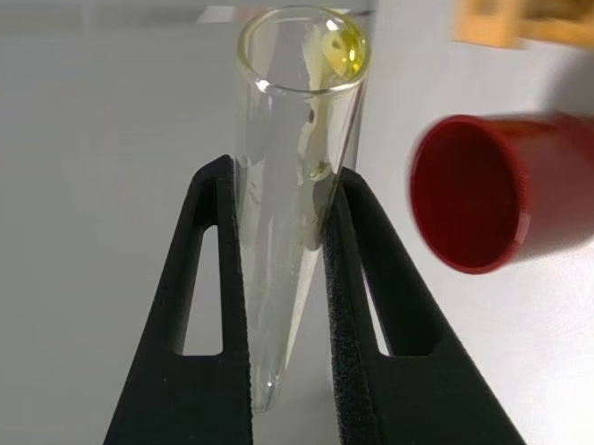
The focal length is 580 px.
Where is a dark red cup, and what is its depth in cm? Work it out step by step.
Pixel: (521, 179)
Edges: (522, 116), (526, 257)
Span in the image = sqrt((526 - 522)^2 + (257 - 116)^2) = 141 px
Actual span: about 6.9 cm
Distance = focal length * actual span / span in the image = 580 * 6.9 / 141 = 28.4 cm
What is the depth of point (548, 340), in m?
0.359
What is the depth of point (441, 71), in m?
0.418
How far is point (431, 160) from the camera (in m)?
0.330
